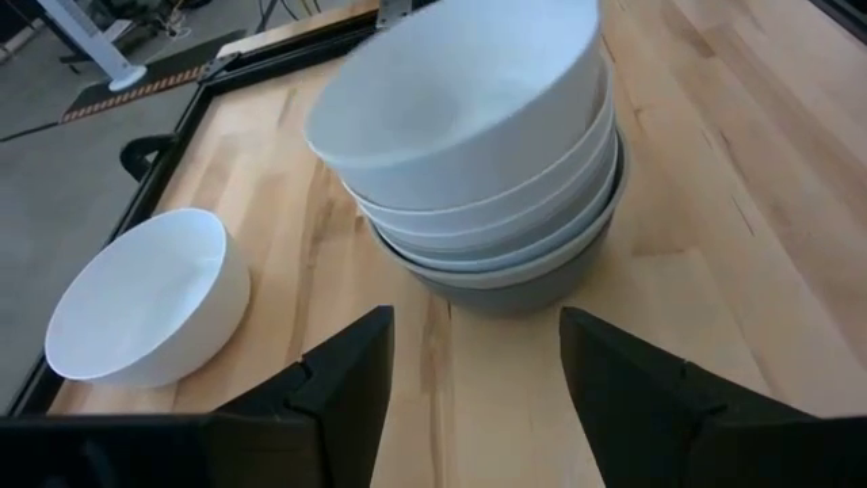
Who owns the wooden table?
Can't tell from the photo.
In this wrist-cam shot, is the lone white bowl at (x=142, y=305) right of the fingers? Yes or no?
no
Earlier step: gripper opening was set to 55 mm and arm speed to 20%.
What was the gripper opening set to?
The gripper opening was set to 55 mm.
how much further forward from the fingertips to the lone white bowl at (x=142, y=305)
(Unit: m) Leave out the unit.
0.267
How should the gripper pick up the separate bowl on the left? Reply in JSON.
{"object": "left bowl", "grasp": "pinch the rim", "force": "gentle", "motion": "lift slowly"}
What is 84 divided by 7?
84 divided by 7 is 12.
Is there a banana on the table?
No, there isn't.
